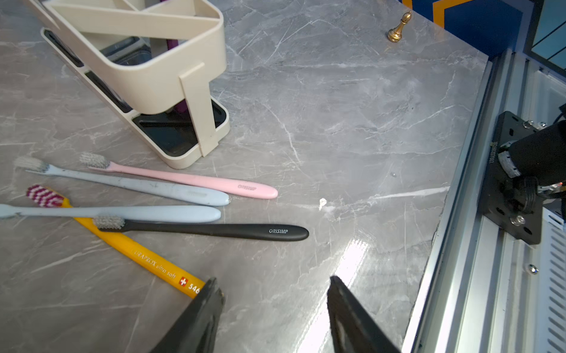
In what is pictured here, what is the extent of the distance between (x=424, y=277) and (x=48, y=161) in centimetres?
38.7

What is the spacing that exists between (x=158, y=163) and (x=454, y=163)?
14.60 inches

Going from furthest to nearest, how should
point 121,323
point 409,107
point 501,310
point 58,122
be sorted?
point 409,107 → point 501,310 → point 58,122 → point 121,323

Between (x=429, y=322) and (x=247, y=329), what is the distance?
175mm

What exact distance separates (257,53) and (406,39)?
0.949 ft

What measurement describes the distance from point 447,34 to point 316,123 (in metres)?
0.385

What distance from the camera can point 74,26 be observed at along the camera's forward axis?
114 millimetres

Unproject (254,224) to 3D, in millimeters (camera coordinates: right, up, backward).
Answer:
(-28, -43, -194)

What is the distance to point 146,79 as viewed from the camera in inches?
4.40

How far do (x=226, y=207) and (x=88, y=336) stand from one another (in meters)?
0.132

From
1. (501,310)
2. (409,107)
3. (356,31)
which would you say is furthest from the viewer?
(356,31)

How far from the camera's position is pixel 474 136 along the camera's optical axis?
31.3 centimetres

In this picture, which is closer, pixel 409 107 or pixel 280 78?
pixel 280 78

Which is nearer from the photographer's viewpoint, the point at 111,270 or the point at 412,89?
the point at 111,270

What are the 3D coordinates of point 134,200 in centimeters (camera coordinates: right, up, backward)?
(-14.0, -2.1, -18.6)

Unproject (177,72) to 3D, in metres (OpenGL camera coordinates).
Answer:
(-0.067, 0.062, -0.124)

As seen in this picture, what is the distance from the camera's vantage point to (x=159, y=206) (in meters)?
0.181

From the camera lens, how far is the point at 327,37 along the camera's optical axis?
0.338 metres

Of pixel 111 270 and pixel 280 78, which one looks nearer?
pixel 111 270

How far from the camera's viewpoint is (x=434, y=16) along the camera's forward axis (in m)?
0.472

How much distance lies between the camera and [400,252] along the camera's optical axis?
22.0cm

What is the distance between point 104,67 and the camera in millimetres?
107

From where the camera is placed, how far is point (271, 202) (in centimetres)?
21.2
